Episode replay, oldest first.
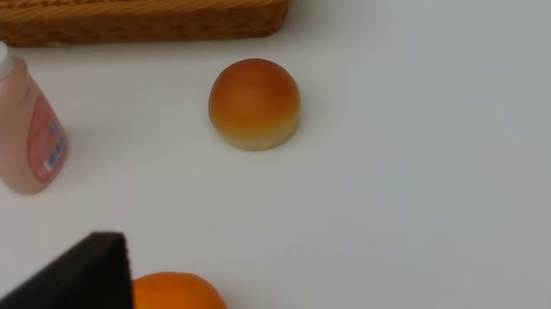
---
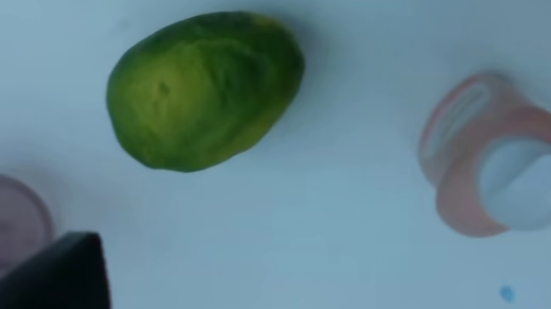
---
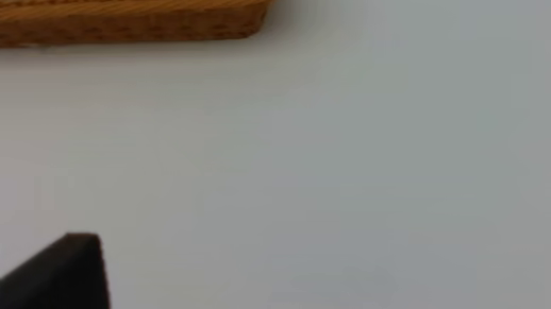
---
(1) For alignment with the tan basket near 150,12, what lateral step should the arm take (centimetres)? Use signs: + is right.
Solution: -14
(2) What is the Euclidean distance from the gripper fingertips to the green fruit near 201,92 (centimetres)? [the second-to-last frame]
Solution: 14
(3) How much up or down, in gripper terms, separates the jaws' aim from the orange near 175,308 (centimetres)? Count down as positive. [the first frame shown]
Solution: +15
